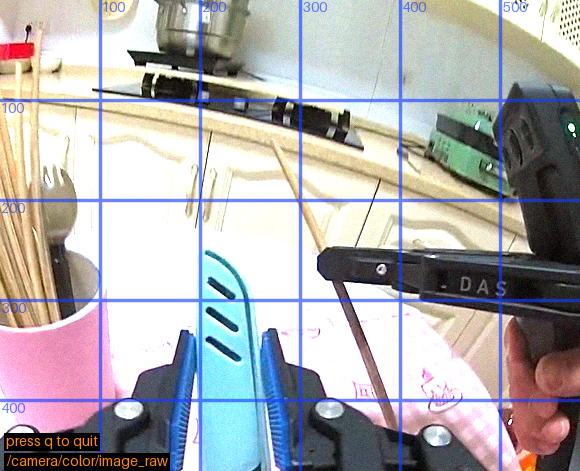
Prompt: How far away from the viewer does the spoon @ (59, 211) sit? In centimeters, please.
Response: ~18.4 centimetres

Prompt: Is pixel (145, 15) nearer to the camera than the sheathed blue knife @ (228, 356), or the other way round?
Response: The sheathed blue knife @ (228, 356)

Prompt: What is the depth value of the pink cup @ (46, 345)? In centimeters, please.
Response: ~13.0 centimetres

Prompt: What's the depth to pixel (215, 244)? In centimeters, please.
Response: ~43.9 centimetres

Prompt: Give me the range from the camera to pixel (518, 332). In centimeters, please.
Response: ~16.3 centimetres

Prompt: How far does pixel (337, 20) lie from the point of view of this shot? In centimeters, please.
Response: ~115.7 centimetres

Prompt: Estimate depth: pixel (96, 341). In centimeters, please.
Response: ~16.1 centimetres

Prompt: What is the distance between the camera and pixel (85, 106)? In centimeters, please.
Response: ~80.3 centimetres

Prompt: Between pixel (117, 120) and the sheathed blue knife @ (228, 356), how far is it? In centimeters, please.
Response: ~88.8 centimetres

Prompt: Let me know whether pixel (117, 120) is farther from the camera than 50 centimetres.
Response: Yes

